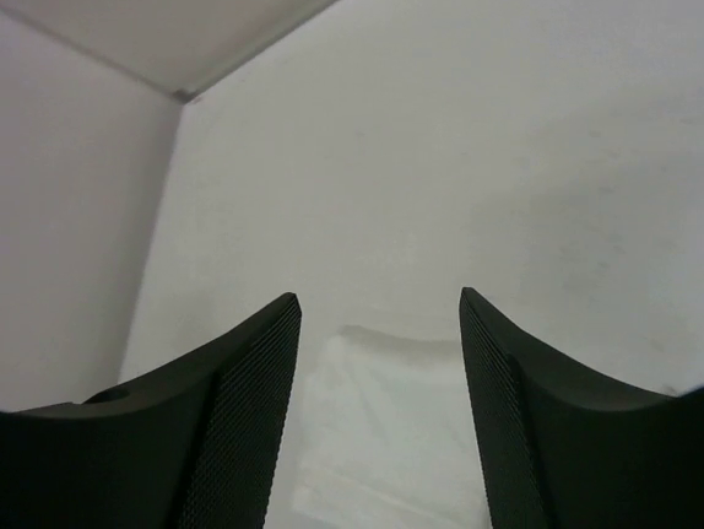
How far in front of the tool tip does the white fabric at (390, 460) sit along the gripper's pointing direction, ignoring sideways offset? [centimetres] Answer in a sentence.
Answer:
Measured along the approach axis, the fingertips are short of the white fabric at (390, 460) by 1.8 cm.
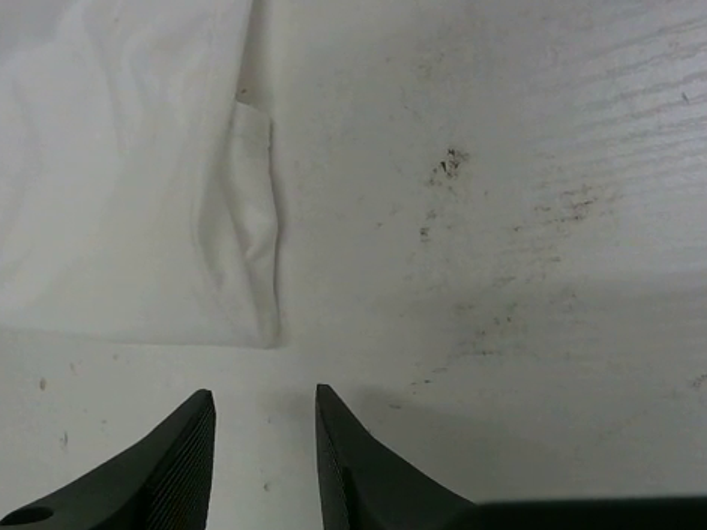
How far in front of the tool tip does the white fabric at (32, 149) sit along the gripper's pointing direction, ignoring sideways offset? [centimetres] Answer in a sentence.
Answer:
Measured along the approach axis, the fingertips are short of the white fabric at (32, 149) by 13.2 cm.
